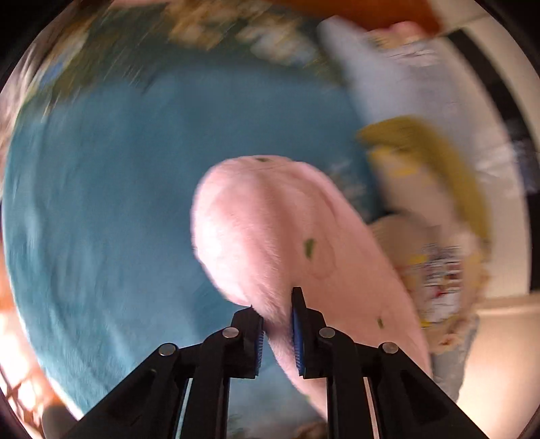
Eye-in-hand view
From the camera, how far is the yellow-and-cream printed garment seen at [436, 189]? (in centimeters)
27.6 centimeters
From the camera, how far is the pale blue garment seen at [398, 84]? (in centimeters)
33.6 centimeters
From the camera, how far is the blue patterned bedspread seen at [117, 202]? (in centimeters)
16.0 centimeters
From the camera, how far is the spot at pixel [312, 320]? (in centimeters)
8.4 centimeters
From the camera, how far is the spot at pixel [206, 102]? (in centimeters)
22.3 centimeters
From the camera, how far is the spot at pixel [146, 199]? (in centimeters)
17.6 centimeters
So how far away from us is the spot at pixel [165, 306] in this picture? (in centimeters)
16.9 centimeters
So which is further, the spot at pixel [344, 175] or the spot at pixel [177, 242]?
the spot at pixel [344, 175]
